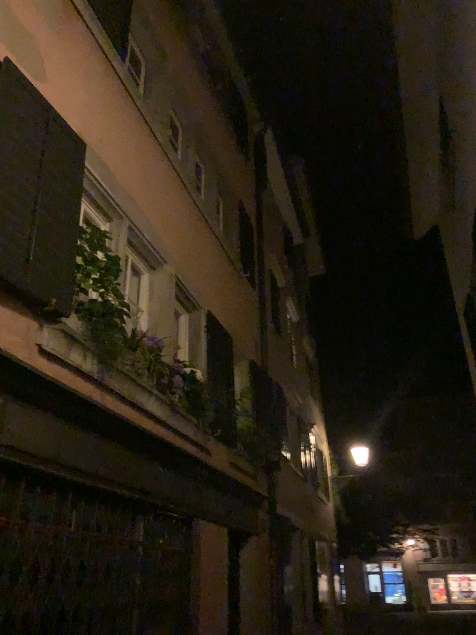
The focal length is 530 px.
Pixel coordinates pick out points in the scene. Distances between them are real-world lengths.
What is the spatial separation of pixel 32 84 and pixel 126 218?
57.1 inches

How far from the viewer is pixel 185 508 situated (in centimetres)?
455

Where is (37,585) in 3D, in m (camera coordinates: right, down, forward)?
(-1.03, 1.41, 2.73)

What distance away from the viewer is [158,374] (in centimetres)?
422

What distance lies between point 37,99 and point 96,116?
925 mm

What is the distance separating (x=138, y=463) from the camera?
149 inches

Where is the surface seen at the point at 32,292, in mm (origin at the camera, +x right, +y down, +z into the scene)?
(-1103, -98, 2855)

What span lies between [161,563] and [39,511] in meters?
1.48

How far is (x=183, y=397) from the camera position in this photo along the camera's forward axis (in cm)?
457

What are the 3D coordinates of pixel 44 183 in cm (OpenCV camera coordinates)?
(-113, -75, 313)

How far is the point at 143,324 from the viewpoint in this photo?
16.4 feet

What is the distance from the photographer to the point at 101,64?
15.1ft

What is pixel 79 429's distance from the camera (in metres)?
3.13

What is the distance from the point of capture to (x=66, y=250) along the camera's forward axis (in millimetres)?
3195

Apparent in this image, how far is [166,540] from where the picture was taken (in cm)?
421
